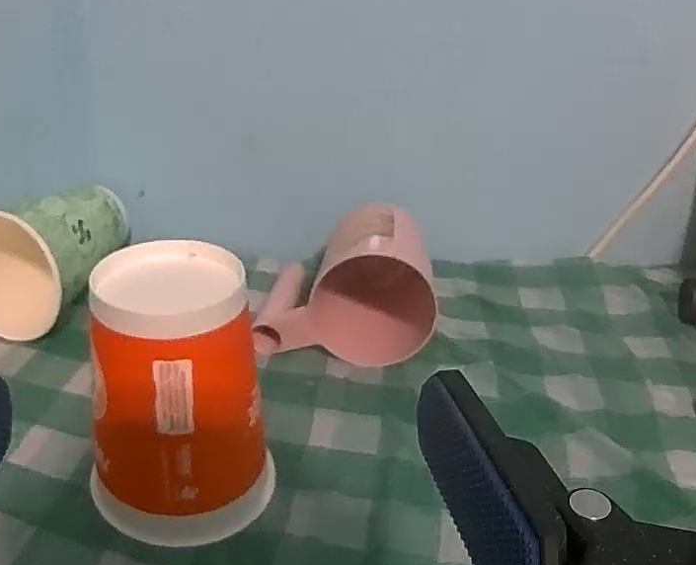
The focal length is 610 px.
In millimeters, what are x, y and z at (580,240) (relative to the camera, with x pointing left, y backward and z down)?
(-197, -492, -31)

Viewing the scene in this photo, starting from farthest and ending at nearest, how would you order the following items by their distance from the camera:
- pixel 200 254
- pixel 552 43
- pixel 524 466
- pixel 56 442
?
pixel 552 43 > pixel 56 442 > pixel 200 254 > pixel 524 466

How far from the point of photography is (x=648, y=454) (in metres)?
0.295

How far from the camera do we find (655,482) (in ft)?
0.909

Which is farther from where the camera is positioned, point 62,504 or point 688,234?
point 688,234

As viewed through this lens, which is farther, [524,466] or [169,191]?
[169,191]

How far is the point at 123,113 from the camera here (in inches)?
16.92

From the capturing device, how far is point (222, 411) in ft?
0.718

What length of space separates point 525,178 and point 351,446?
0.269 m

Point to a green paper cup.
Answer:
(35,272)

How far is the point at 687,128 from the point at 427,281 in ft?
0.971

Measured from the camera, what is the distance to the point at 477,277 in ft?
1.553

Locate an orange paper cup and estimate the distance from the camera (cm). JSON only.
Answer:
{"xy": [178, 400], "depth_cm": 20.5}

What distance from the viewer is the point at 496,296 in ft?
1.459

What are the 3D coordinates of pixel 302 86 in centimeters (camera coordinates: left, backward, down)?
(3.0, -42.7, -14.1)

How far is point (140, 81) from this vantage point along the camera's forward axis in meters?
0.420

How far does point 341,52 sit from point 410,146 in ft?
0.284

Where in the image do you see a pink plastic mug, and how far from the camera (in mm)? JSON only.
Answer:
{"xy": [375, 298], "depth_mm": 399}

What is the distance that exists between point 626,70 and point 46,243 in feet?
1.419

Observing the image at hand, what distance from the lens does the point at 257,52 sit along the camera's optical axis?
1.356 ft
